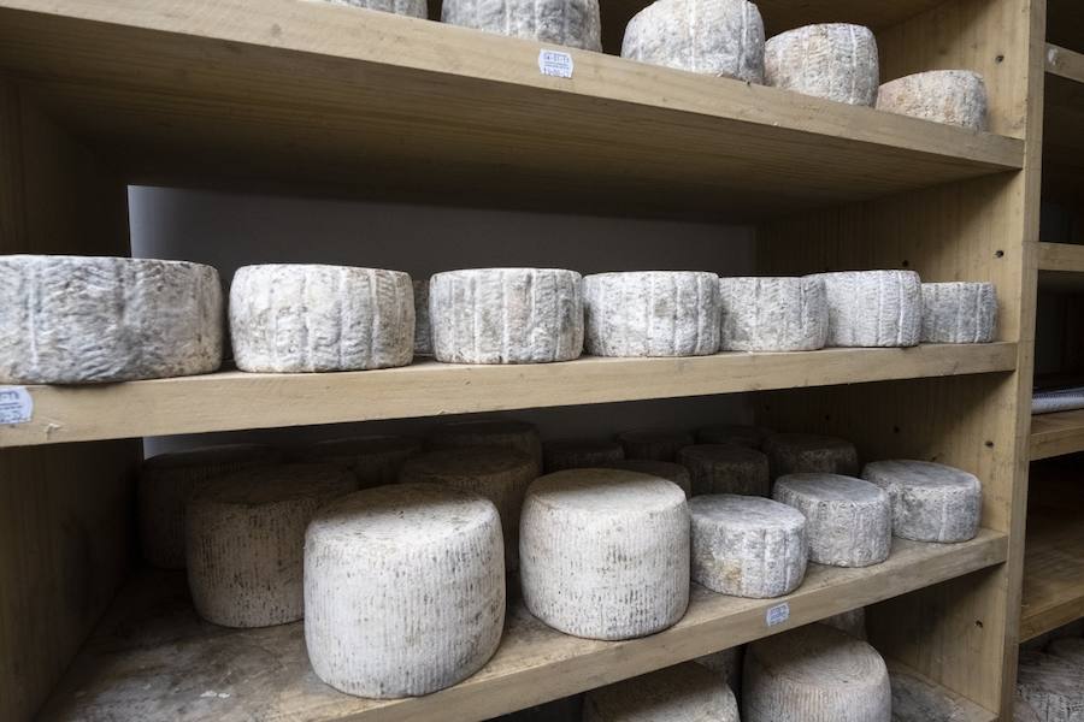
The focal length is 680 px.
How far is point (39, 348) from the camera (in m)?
0.537
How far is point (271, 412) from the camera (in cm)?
60.0
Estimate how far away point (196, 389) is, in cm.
57.9
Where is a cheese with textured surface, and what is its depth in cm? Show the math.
Pixel: (404, 590)
Endpoints: (343, 691), (459, 491)
Apparent size = sqrt((459 - 343)^2 + (691 - 491)^2) = 231 px
Physical size: about 23.0 cm
Distance from the camera = focal length * physical size / apparent size = 680 * 23.0 / 231 = 67.7 cm
